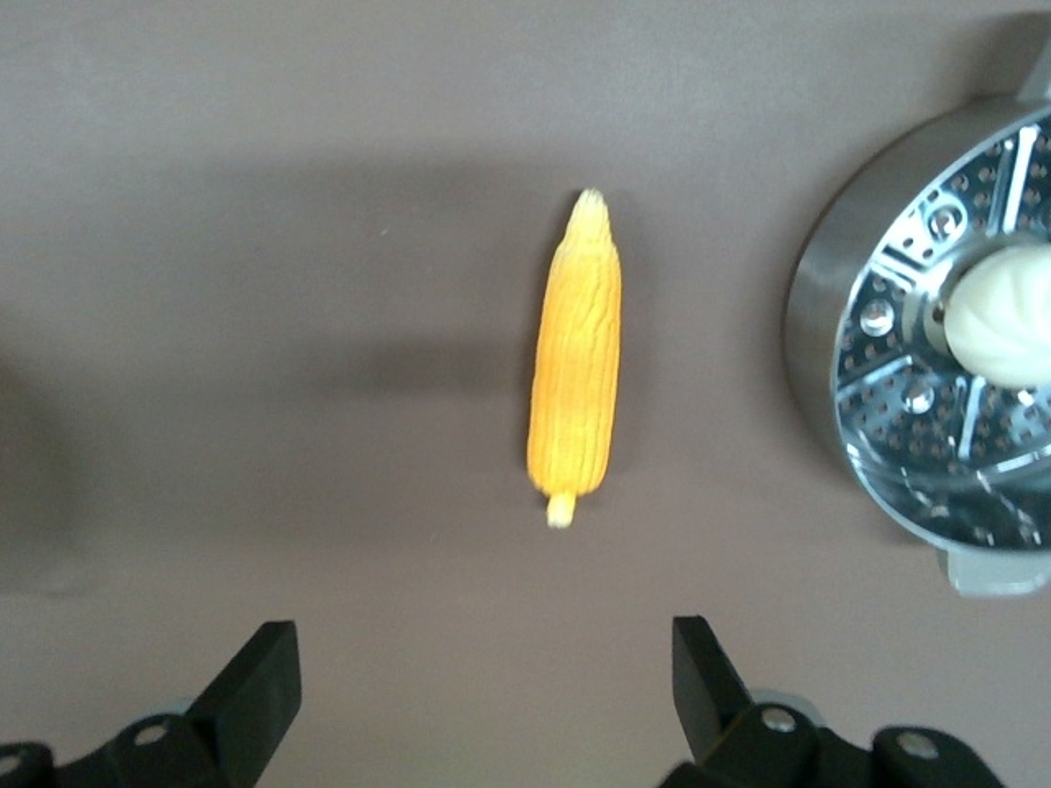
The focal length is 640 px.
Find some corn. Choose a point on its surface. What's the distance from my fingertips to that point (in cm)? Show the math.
Where the fingertips would meet: at (487, 627), depth ≈ 16.4 cm
Corn: at (578, 345), depth ≈ 35.2 cm
Forward = object depth - fingertip depth = 35.2 - 16.4 = 18.8 cm
Right of the fingertips ≈ 3.8 cm
Down from the fingertips ≈ -8.8 cm
Distance = sqrt(forward^2 + right^2 + down^2) = sqrt(18.8^2 + 3.8^2 + (-8.8)^2) = 21.1 cm
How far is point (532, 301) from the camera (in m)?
0.39
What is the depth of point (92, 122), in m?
0.36
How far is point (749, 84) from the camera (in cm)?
33.4
